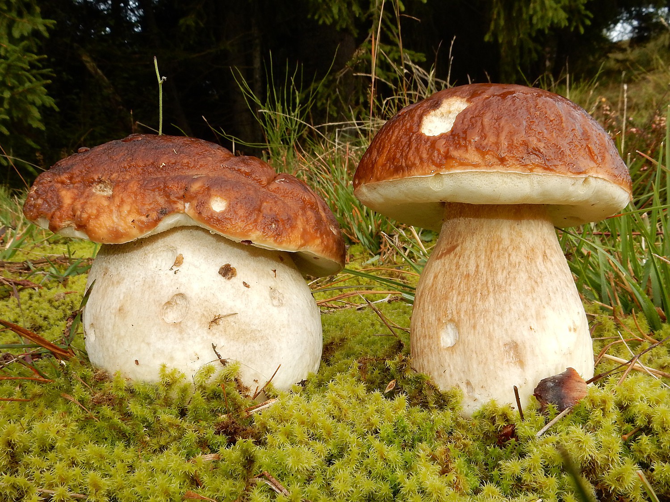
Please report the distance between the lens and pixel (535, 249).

26.0cm

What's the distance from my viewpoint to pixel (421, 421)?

23.8cm

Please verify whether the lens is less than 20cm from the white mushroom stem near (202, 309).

No

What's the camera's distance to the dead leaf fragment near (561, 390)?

23.5cm

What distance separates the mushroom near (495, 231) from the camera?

26.1cm

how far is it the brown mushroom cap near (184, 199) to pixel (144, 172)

2.5cm

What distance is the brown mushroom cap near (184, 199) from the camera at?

23.8cm

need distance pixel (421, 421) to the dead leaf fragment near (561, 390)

5.8cm

